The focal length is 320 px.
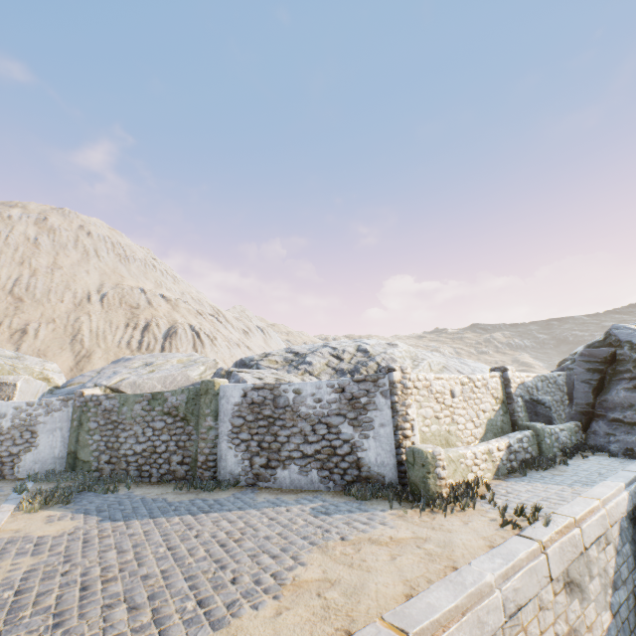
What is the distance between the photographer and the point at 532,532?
5270mm

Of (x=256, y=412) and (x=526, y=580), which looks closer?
(x=526, y=580)

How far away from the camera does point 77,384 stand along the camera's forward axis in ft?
59.4

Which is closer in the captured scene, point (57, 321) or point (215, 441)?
point (215, 441)

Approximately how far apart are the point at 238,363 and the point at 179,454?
1015 centimetres

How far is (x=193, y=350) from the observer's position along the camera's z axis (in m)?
43.0

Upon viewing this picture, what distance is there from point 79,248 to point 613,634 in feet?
255

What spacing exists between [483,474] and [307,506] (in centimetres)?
485

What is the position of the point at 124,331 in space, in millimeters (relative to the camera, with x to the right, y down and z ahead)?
(-26174, 1817, 43062)

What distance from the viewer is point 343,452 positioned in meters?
8.67

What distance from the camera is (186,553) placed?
546 cm

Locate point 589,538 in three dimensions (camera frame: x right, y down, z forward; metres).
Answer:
(4.92, 3.99, 5.76)

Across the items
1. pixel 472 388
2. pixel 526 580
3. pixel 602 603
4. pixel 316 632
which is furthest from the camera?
pixel 472 388

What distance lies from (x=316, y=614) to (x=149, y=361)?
58.1ft

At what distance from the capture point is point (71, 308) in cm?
4431

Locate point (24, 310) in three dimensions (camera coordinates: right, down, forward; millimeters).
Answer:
(-37284, -946, 40375)

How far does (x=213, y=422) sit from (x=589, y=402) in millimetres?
14618

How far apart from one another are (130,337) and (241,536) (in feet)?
140

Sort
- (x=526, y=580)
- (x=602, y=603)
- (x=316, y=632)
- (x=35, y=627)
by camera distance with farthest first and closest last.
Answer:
(x=602, y=603)
(x=526, y=580)
(x=35, y=627)
(x=316, y=632)

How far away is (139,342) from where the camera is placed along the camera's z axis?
41312 millimetres

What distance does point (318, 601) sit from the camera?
399 cm

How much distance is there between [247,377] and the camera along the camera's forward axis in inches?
532

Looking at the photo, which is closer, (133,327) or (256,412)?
(256,412)
